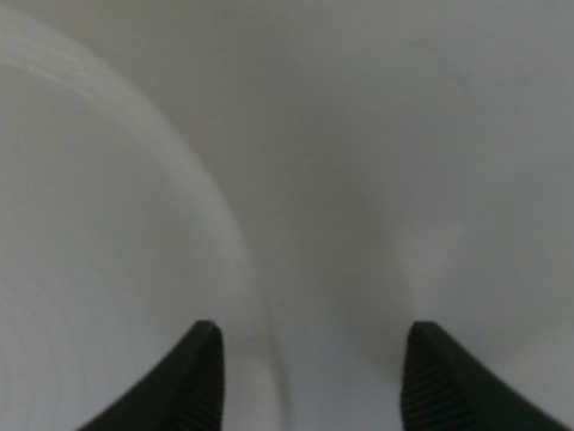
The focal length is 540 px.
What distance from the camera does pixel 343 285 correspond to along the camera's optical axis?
0.13 m

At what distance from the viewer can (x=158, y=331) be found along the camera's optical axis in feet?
0.45

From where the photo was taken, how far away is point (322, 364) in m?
0.13

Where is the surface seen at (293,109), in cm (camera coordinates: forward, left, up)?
(12.7, -0.2, 2.5)

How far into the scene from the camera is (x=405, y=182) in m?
0.12

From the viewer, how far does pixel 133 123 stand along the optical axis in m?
0.14

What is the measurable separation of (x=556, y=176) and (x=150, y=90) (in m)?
0.10

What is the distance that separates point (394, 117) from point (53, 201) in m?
0.09

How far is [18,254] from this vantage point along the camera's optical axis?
0.14 meters

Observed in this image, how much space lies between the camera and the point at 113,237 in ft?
0.45

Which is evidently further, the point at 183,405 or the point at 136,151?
the point at 136,151

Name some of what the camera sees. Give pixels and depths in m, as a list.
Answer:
- cream-white bowl [44,240]: 0.142 m

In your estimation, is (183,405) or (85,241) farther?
(85,241)

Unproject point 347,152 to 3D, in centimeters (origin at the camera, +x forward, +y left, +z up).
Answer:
(12.5, -1.4, 1.5)

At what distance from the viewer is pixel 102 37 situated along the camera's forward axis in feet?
0.44

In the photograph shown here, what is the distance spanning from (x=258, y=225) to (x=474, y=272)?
0.166ft

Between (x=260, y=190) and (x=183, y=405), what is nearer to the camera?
(x=183, y=405)

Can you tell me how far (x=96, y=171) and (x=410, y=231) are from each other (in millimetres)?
79
